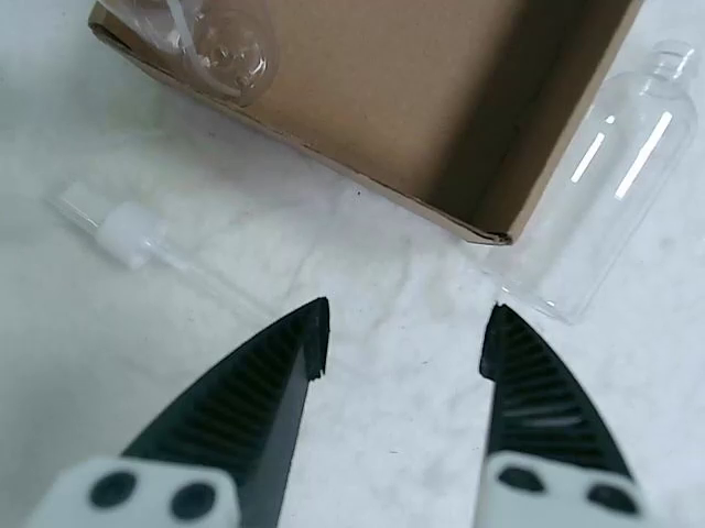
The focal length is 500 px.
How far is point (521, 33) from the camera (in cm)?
22.6
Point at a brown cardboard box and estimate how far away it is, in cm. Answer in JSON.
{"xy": [448, 103], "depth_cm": 22.4}
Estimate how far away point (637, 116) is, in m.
0.228
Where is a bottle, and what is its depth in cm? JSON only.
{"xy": [637, 129], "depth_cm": 22.8}
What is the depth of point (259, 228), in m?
0.224
